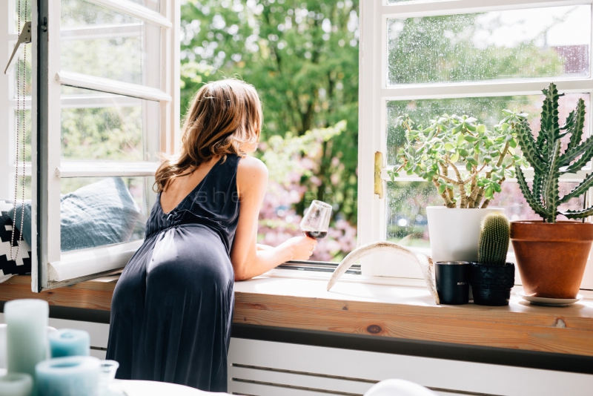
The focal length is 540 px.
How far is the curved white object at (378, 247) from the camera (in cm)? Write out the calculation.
Endpoints: (326, 286), (439, 299)
Actual size ≈ 35.0 cm
Size in the image = √((439 − 326)² + (299 − 286)²) = 114 px
Distance = focal length × actual size ÷ size in the image = 540 × 35.0 ÷ 114 = 165.8 cm
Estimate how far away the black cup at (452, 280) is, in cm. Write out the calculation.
Endpoints: (453, 261), (453, 304)
Actual size ≈ 12.1 cm
Size in the image = 304 − 261 = 43 px
Distance = focal length × actual size ÷ size in the image = 540 × 12.1 ÷ 43 = 152.0 cm
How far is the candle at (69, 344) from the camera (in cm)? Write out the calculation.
Endpoints: (49, 342), (89, 342)
Actual size ≈ 5.4 cm
Size in the image = 89 − 49 = 40 px
Distance = focal length × actual size ÷ size in the image = 540 × 5.4 ÷ 40 = 72.9 cm
